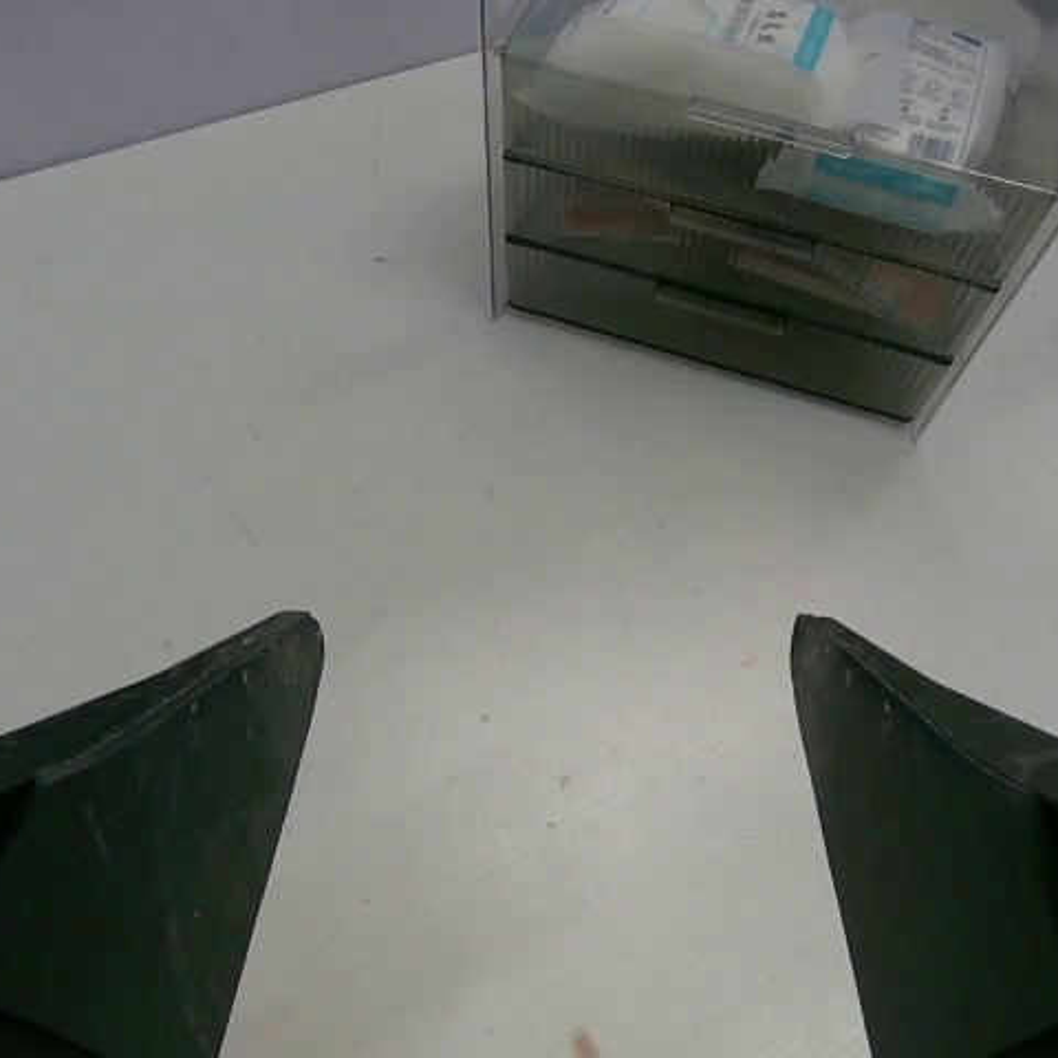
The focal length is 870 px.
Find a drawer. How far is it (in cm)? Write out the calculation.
Location: (724, 331)
Endpoints: (508, 269), (929, 392)
Size in the image = √((929 - 508)² + (392 - 269)²) = 439 px
True size ≈ 23.4 cm
Depth = focal length · true size / size in the image = 870 · 23.4 / 439 = 46.4 cm
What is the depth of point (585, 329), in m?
0.50
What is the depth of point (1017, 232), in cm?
36.3
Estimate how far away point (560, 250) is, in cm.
44.9
